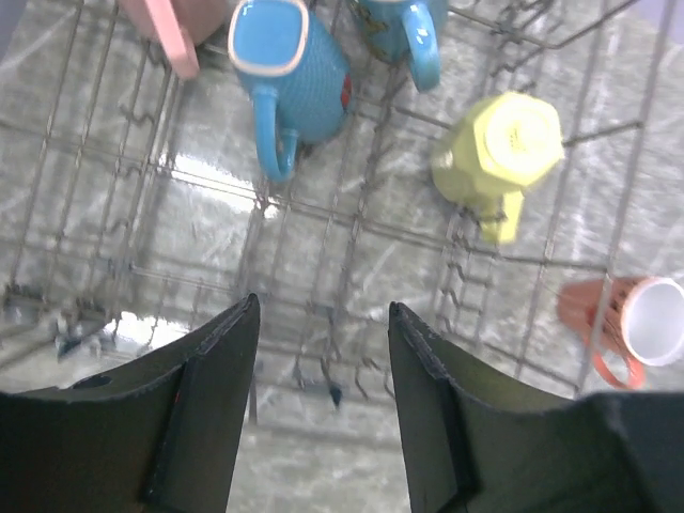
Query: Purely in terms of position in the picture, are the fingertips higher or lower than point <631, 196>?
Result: lower
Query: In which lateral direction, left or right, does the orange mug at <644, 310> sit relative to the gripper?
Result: right
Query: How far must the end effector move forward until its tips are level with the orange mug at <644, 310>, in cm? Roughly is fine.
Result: 15 centimeters
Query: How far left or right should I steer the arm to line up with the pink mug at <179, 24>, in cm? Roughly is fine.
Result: left by 11 centimeters
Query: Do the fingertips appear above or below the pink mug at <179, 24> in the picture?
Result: below
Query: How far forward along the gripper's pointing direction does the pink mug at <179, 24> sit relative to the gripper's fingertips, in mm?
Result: 220 millimeters
